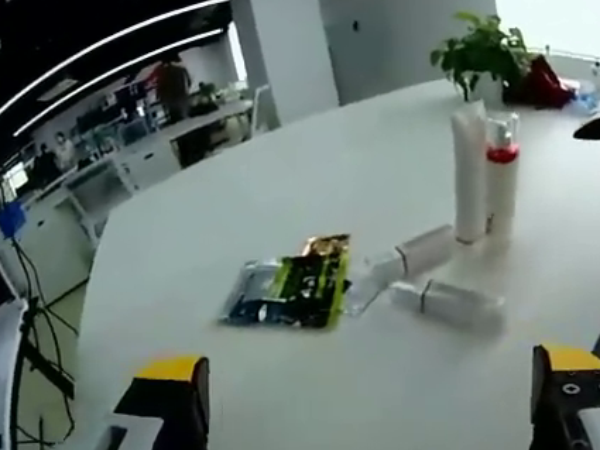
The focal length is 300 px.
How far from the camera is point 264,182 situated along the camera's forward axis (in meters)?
0.711

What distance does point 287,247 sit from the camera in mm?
462

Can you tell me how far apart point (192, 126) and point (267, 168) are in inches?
77.79

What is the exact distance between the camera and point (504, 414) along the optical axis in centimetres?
16.5

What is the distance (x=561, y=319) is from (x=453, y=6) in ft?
9.219

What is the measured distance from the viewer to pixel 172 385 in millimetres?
83

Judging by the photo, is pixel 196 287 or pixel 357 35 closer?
pixel 196 287

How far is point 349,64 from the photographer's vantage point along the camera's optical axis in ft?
10.899

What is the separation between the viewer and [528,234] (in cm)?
31.3

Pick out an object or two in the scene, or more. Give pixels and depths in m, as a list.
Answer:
- green packet [294,287]: 0.377 m
- plant [482,54]: 0.717 m
- white table [328,442]: 0.205 m

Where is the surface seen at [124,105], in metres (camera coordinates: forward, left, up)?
(3.809, 2.828, 1.765)

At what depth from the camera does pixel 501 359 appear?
206 millimetres

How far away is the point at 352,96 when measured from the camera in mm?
3583

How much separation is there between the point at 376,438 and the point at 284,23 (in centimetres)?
312.0

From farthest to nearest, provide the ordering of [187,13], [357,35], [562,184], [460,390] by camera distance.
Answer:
[187,13], [357,35], [562,184], [460,390]

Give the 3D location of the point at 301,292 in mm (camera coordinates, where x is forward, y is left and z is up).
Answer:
(367, 0, -84)

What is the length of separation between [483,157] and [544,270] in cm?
16.0

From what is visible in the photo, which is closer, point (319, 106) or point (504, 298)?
point (504, 298)
